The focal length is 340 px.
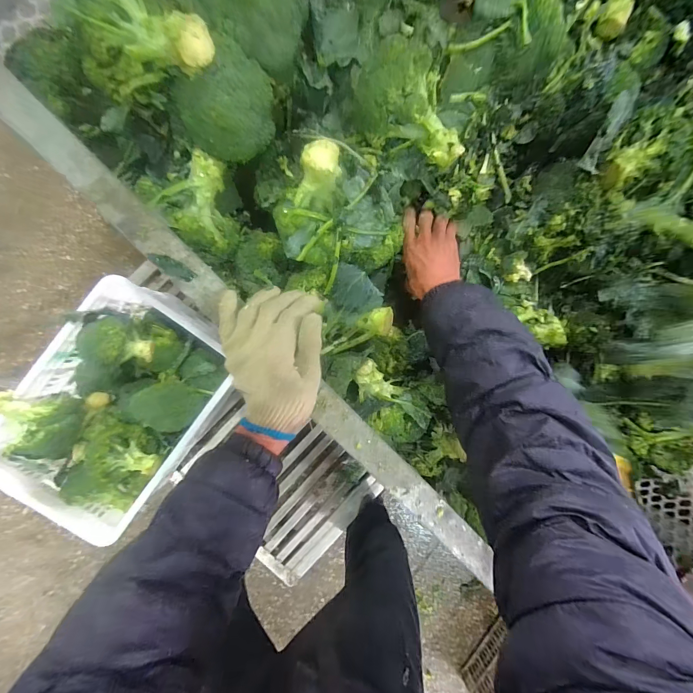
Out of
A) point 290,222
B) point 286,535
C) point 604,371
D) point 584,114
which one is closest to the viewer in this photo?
point 290,222

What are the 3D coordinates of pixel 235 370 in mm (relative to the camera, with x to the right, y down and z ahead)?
(-114, 25, 351)

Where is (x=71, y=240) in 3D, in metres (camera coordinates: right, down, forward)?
(-0.867, -0.332, 1.079)

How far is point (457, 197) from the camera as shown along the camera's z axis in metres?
0.520

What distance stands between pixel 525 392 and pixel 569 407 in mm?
41

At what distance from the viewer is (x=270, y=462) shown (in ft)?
1.110

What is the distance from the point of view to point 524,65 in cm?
44.6

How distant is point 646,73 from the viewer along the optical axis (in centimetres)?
53.3

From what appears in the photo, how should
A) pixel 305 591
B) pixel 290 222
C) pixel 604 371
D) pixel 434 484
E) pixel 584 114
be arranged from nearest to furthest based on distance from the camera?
pixel 290 222, pixel 584 114, pixel 434 484, pixel 604 371, pixel 305 591

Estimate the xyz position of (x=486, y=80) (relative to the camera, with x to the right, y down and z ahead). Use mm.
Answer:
(180, -342, 441)

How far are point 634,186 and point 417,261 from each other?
384mm

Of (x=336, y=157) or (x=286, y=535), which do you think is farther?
(x=286, y=535)

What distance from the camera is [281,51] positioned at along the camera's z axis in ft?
1.341

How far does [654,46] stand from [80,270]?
4.728 feet

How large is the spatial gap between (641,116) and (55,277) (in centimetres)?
148.8

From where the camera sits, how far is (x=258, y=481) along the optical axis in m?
0.319

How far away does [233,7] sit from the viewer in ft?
1.186

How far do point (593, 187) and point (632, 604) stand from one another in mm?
485

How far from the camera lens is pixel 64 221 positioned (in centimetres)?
106.5

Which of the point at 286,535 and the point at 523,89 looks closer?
the point at 523,89

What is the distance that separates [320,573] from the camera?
4.022 feet

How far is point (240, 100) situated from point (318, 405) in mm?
355

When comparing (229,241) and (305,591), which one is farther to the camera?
(305,591)
